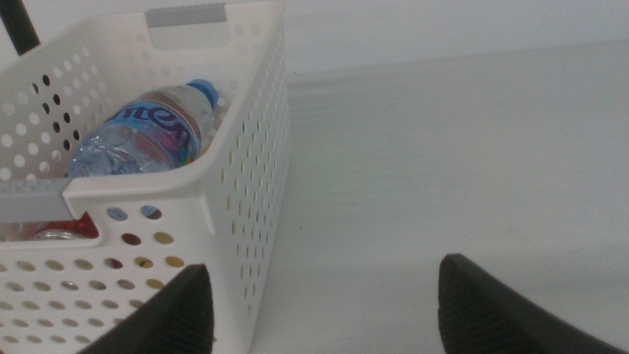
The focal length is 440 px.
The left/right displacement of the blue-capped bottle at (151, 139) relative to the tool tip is 11.4 cm left.
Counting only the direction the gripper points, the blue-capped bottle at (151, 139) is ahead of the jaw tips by 19.3 cm.
